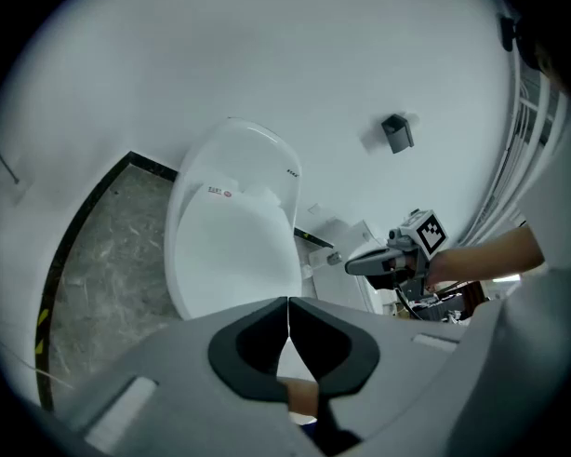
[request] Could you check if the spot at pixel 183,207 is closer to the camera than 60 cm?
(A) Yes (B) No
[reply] (A) Yes
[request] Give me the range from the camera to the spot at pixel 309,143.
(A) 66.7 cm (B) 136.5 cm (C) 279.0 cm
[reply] (A) 66.7 cm
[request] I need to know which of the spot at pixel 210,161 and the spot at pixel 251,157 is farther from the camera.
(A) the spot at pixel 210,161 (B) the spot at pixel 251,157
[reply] (B) the spot at pixel 251,157
